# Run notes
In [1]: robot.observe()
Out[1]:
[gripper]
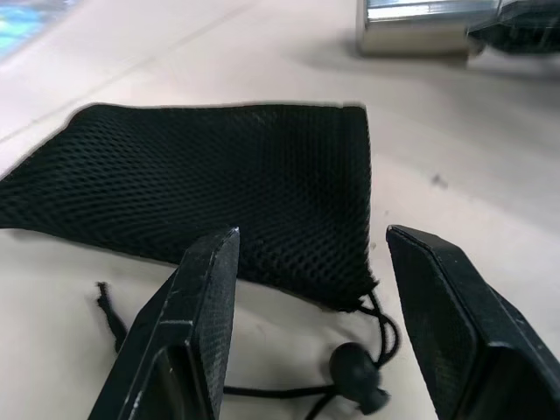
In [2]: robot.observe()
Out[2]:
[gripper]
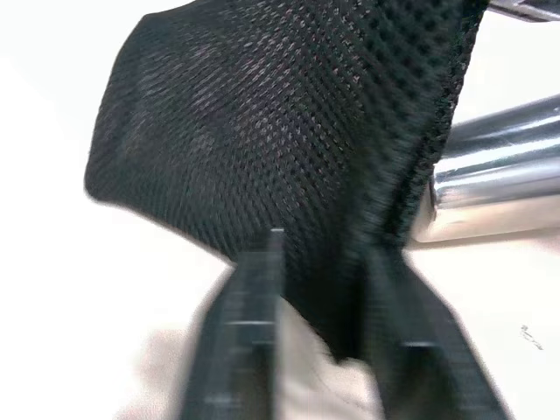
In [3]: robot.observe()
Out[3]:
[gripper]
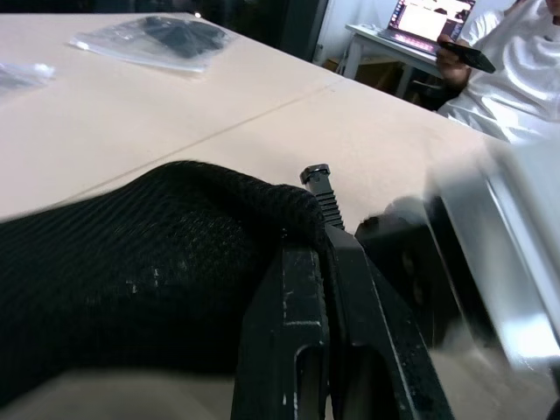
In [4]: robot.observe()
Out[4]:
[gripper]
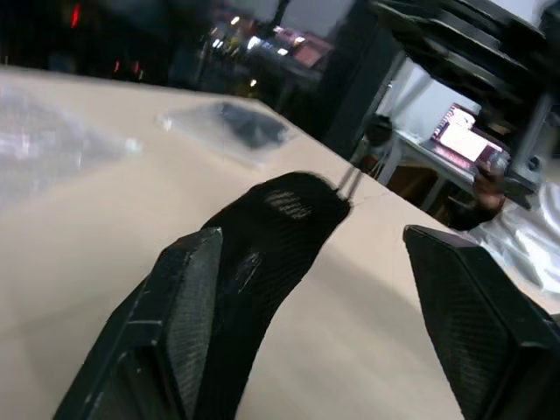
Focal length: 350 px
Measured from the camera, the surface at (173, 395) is 63 mm away.
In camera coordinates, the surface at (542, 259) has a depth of 886 mm.
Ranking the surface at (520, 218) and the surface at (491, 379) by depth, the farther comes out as the surface at (520, 218).
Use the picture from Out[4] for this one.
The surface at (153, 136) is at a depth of 444 mm.
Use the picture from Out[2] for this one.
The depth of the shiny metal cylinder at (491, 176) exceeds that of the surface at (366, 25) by 22 mm.
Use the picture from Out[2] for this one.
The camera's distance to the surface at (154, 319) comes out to 109 mm.
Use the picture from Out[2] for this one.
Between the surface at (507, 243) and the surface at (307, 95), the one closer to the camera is the surface at (307, 95).
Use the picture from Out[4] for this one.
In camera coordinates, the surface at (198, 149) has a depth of 471 mm.
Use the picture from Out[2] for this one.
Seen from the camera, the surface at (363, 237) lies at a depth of 79 mm.
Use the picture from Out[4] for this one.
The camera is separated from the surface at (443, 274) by 78 mm.
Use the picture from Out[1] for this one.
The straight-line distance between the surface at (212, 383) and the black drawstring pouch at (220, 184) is 91 mm.
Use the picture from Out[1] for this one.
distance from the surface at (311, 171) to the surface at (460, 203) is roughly 64 mm
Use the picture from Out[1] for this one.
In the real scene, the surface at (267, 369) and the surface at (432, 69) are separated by 204 mm, point to point.
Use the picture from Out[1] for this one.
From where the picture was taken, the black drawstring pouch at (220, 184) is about 145 mm away.
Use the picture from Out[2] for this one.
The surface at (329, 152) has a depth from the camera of 97 mm.
